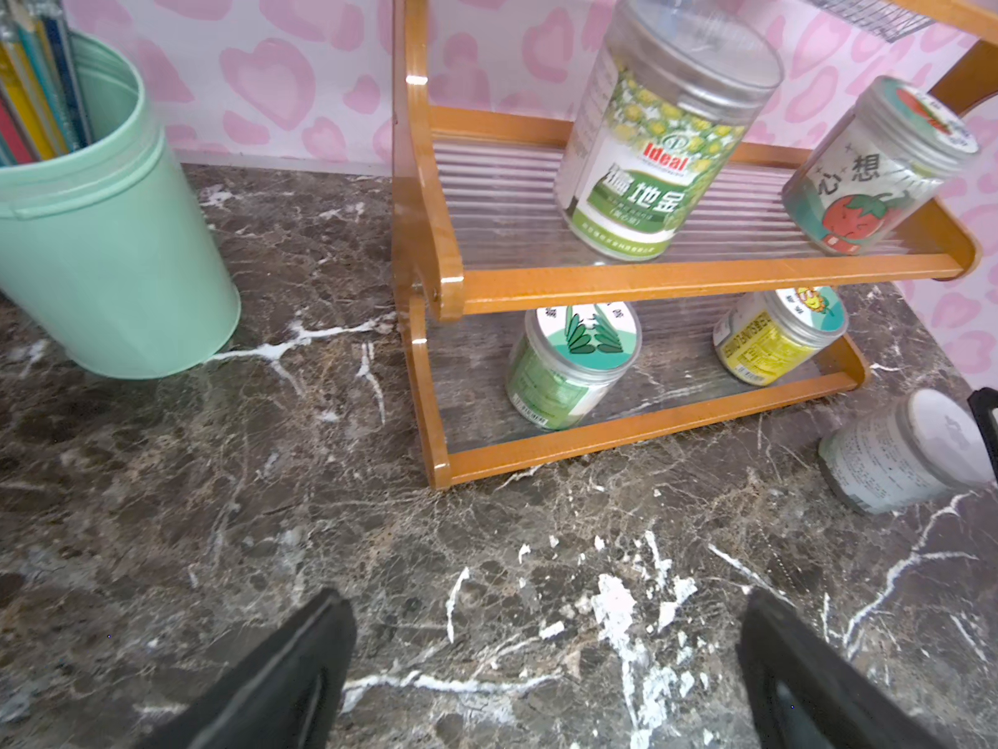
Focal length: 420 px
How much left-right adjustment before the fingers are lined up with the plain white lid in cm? right by 35 cm
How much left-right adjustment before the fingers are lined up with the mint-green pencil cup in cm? left by 22 cm
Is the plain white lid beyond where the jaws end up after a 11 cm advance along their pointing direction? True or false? true
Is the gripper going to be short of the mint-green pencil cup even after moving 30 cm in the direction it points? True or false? false
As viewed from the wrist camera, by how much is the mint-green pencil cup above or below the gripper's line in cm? up by 6 cm
